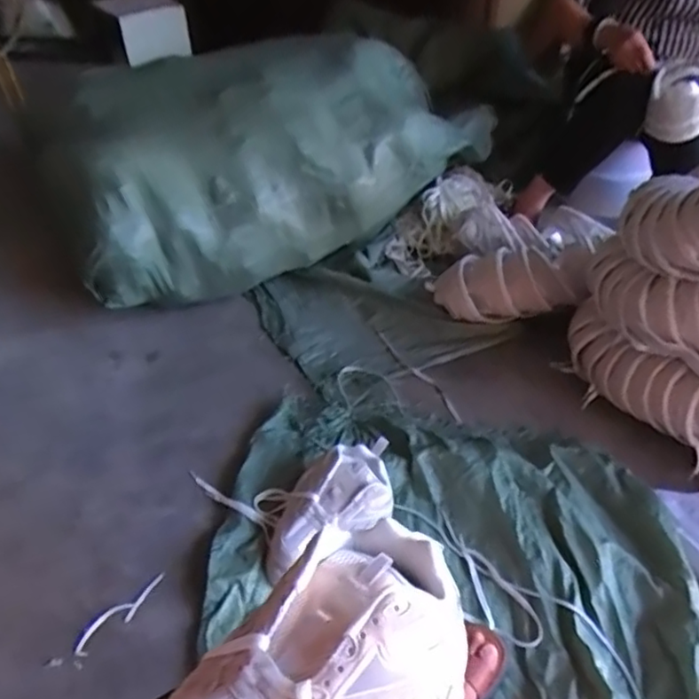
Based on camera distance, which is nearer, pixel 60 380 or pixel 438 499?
pixel 438 499

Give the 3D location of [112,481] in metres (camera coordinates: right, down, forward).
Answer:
(-0.390, 0.217, 1.031)

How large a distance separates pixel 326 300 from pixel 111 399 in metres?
0.479

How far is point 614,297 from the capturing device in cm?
109.3

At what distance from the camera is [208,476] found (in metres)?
1.054

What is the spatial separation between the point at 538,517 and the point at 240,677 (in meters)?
0.680

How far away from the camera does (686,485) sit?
1.037m

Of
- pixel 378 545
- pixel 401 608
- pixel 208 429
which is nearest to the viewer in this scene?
pixel 401 608

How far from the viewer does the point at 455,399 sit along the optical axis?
1184 millimetres

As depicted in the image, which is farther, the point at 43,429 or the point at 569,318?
the point at 569,318

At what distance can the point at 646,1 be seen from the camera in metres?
1.279

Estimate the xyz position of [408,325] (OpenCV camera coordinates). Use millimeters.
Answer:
(121, -48, 1286)

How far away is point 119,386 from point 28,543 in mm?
319

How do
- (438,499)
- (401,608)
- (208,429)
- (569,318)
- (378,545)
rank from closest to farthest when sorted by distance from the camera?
(401,608) < (378,545) < (438,499) < (208,429) < (569,318)

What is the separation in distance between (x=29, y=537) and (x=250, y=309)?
600mm

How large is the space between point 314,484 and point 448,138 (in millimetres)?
780

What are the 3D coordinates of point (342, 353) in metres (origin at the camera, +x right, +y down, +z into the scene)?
(-0.013, 0.008, 1.255)

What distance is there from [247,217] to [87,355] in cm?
39.9

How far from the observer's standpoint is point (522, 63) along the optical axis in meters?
1.583

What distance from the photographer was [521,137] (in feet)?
5.558

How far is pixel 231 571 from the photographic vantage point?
90.7 centimetres

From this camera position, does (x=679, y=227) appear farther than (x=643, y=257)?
No

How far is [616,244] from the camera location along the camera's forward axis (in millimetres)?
1087
